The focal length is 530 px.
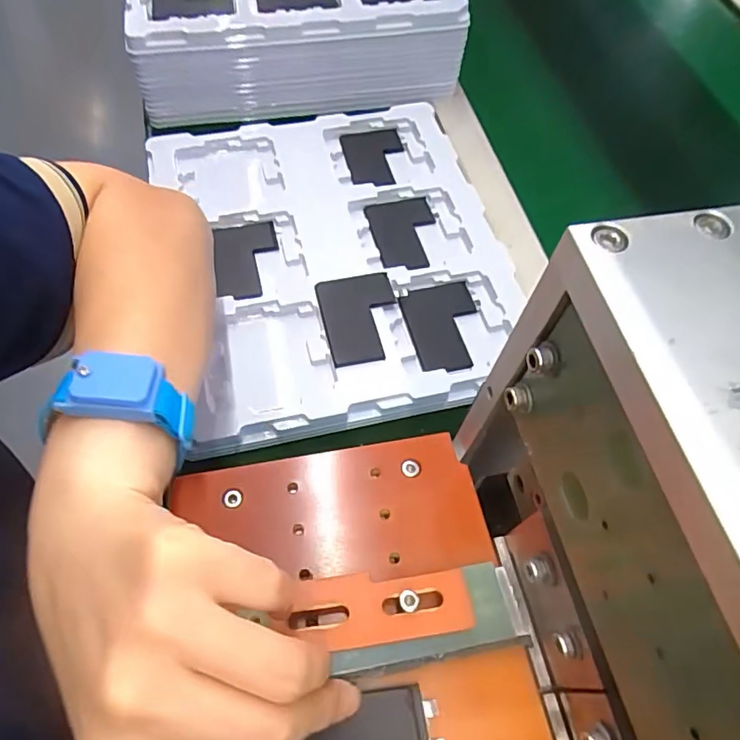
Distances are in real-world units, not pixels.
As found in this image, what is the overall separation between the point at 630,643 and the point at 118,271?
0.271 m

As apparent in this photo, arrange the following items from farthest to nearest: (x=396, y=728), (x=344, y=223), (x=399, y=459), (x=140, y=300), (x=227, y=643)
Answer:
(x=344, y=223) > (x=140, y=300) > (x=399, y=459) > (x=396, y=728) > (x=227, y=643)

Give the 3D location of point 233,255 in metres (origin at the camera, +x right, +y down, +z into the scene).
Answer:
(-0.114, -0.094, 0.438)

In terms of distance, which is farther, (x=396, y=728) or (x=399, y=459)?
(x=399, y=459)

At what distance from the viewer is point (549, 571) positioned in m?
0.195

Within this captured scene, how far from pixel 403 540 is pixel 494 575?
0.132 feet

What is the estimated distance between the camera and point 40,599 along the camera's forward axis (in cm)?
16.7

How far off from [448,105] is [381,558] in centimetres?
53.3

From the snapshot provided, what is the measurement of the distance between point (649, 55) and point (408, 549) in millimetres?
1315

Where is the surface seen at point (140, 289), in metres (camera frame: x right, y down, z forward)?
(-0.122, -0.043, 0.277)

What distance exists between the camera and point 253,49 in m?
0.503

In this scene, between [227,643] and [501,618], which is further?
[501,618]

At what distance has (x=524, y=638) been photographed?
0.207 metres

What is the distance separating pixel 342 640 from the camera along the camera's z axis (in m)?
0.198

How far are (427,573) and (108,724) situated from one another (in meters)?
0.126

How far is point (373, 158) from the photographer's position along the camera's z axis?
0.529 m

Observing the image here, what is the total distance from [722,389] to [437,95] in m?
0.547

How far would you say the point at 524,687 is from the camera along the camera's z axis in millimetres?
203

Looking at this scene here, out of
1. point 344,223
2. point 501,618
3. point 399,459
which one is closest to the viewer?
point 501,618

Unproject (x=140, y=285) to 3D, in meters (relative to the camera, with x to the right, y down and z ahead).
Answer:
(-0.122, -0.045, 0.277)

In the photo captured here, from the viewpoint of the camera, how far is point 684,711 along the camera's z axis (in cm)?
12.9

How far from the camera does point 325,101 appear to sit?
55.0 cm

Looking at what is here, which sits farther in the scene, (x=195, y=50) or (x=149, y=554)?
(x=195, y=50)
